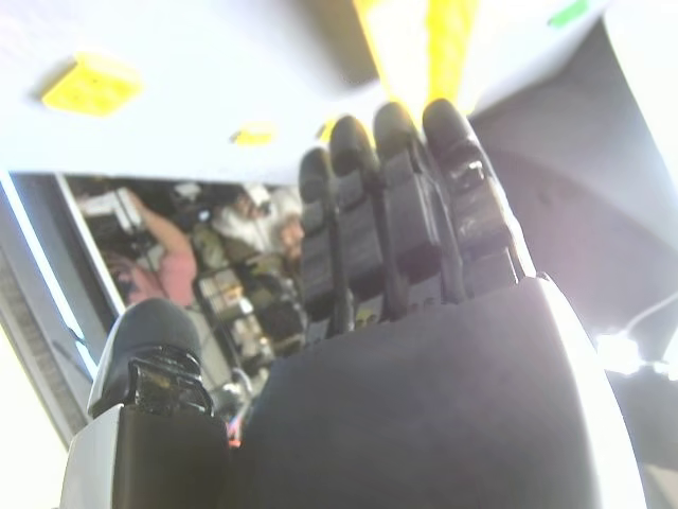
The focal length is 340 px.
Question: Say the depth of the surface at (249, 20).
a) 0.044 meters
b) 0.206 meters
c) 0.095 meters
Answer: b)

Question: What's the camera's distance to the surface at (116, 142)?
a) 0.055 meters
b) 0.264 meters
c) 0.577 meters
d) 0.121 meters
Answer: b)

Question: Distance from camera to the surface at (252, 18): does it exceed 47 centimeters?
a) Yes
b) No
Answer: b)

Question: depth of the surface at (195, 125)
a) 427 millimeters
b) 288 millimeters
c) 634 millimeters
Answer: b)

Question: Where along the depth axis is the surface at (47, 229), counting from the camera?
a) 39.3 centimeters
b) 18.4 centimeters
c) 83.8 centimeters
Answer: a)

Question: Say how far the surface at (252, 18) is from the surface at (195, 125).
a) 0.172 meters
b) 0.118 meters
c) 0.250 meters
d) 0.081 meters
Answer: b)

